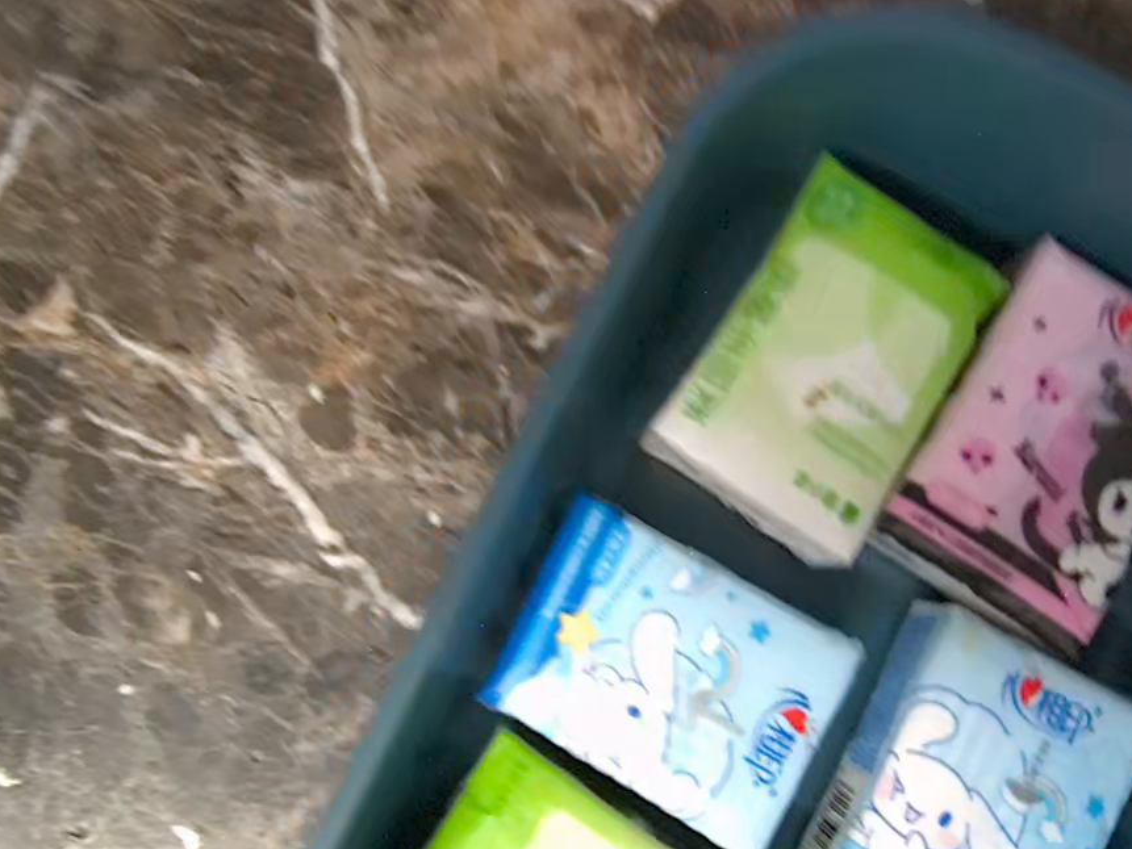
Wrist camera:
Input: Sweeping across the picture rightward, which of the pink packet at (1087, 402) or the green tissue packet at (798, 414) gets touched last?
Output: the pink packet
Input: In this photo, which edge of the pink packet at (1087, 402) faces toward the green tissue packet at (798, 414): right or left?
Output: left
